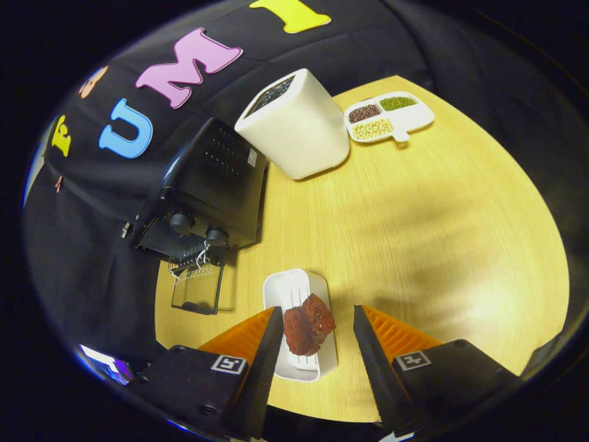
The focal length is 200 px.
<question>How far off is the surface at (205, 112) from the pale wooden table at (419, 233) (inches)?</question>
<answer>30.6</answer>
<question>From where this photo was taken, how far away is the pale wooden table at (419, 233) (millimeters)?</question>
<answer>184</answer>
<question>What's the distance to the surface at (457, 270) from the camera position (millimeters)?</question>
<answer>142</answer>
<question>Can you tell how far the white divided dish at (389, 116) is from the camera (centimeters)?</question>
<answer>25.4</answer>
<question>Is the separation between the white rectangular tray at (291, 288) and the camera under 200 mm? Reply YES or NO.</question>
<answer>NO.</answer>
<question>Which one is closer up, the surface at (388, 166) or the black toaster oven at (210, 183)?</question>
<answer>surface at (388, 166)</answer>
